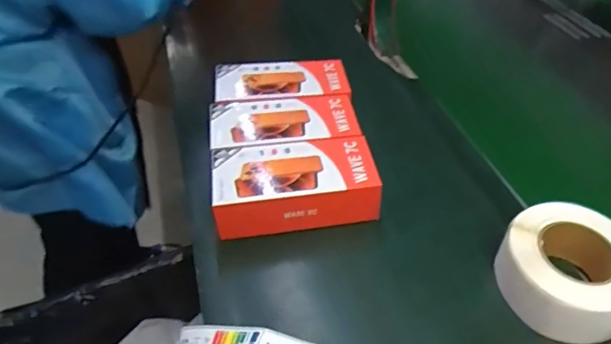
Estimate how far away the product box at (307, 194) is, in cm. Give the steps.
Edge pixels: (212, 202), (381, 179)
Actual span ≈ 20.0 cm
Apparent span = √((381 - 212)² + (202 - 179)²) = 171 px
Focal length ≈ 490 px
Depth = focal length · actual span / apparent span = 490 · 20.0 / 171 = 57.3 cm
